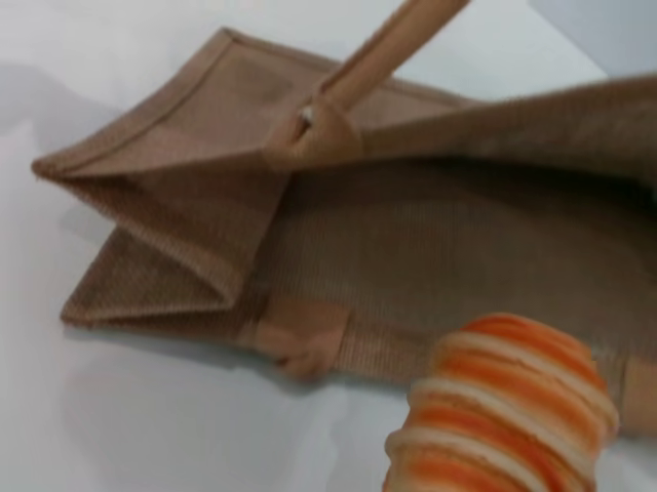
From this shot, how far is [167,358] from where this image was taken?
26.4 cm

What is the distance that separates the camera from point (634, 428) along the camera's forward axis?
276mm

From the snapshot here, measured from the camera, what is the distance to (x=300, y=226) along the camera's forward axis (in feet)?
1.031

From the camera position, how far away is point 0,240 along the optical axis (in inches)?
11.50

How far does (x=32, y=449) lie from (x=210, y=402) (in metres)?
0.066

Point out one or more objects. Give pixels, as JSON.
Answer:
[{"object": "bread", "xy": [505, 418]}]

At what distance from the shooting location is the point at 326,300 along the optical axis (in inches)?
11.30

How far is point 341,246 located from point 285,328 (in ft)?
0.191

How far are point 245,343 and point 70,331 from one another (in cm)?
7.4

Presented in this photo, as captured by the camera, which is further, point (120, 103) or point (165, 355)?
point (120, 103)

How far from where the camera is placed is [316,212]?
32.2 centimetres

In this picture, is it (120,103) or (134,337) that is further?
(120,103)

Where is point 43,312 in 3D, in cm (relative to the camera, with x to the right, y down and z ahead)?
(-12.5, 2.8, 27.0)

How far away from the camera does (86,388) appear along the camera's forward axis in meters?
0.248

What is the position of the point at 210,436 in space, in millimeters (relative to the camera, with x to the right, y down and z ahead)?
(-48, 74, 243)

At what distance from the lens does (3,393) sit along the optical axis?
241 millimetres

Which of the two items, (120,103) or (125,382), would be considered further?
(120,103)

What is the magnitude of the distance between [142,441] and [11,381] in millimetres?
58
